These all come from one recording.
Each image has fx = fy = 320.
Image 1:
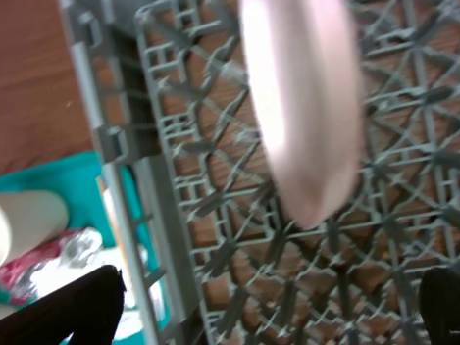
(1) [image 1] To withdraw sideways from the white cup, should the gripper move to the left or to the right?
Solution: right
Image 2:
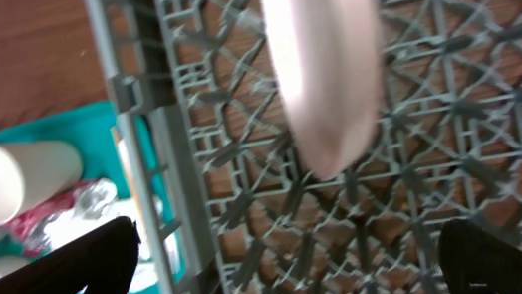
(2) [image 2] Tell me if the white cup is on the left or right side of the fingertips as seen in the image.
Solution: left
